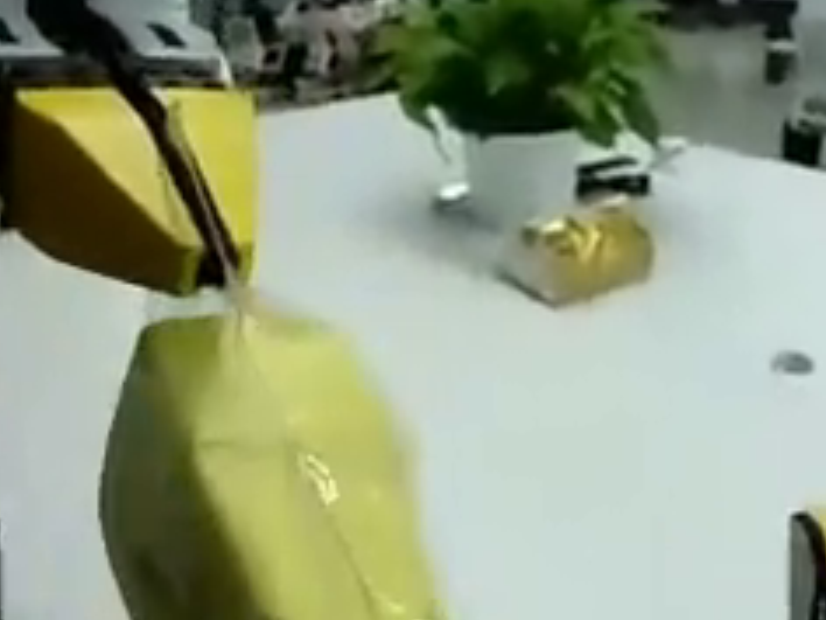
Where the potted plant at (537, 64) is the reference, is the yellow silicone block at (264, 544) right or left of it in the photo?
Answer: Left
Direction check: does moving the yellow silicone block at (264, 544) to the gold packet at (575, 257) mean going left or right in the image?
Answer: Right
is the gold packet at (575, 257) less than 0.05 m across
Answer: No
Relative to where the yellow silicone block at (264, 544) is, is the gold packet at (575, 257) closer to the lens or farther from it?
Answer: Farther
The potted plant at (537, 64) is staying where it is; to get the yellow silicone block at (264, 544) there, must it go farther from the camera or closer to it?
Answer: Farther
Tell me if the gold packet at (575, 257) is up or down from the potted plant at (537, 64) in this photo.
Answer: Down
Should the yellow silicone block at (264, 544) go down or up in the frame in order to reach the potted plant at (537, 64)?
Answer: Up
